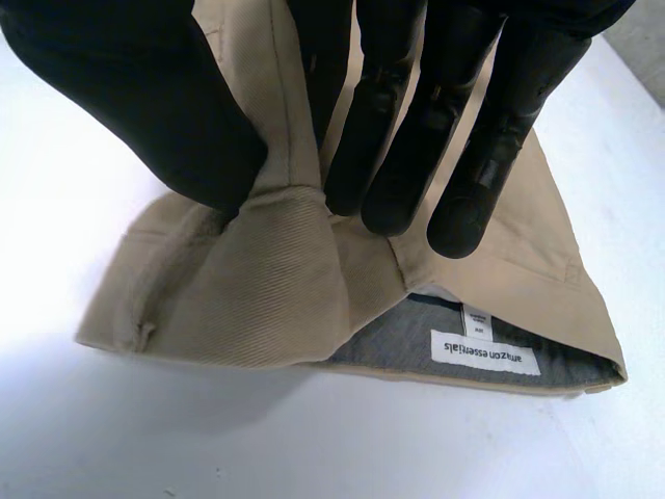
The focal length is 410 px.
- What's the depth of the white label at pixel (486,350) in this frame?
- About 22.7 centimetres.
